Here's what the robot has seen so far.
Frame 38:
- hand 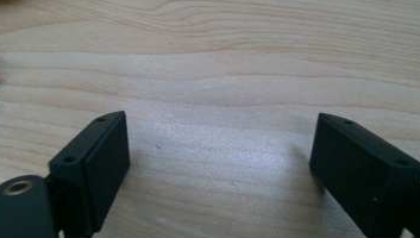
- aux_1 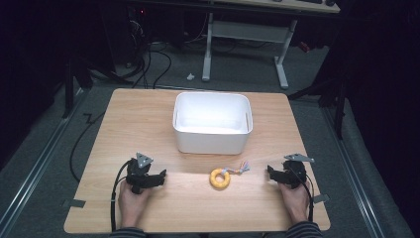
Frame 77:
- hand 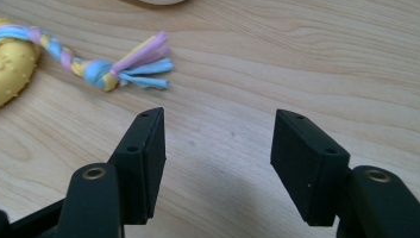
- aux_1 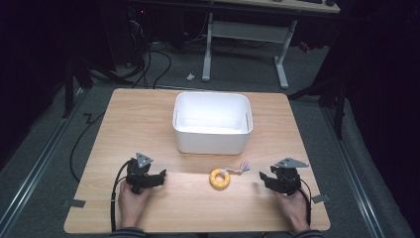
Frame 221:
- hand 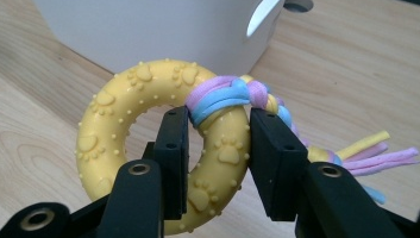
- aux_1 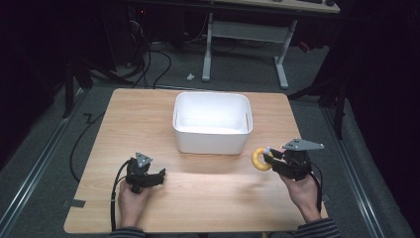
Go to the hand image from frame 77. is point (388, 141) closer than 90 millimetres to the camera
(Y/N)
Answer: N
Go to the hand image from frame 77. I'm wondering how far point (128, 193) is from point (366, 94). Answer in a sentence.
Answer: distance from point (366, 94) to point (128, 193) is roughly 148 millimetres
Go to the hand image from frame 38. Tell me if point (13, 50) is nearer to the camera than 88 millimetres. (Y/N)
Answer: N
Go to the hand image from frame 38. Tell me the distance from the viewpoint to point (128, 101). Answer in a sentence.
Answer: From the lens, point (128, 101) is about 115 millimetres away.
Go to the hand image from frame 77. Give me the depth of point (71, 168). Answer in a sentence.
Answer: From where the picture was taken, point (71, 168) is about 131 millimetres away.
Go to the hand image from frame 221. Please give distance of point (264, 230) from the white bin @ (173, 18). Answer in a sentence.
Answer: The vector from point (264, 230) to the white bin @ (173, 18) has a length of 180 millimetres.
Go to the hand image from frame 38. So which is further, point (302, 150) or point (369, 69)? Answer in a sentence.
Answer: Comparing how far point (302, 150) and point (369, 69) are from the camera, the farther is point (369, 69).
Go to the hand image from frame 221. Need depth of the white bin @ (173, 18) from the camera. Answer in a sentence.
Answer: The white bin @ (173, 18) lies at roughly 174 millimetres from the camera.
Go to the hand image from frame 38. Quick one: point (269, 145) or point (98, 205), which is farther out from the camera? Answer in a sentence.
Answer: Checking point (98, 205) against point (269, 145), the farther from the camera turns out to be point (269, 145).
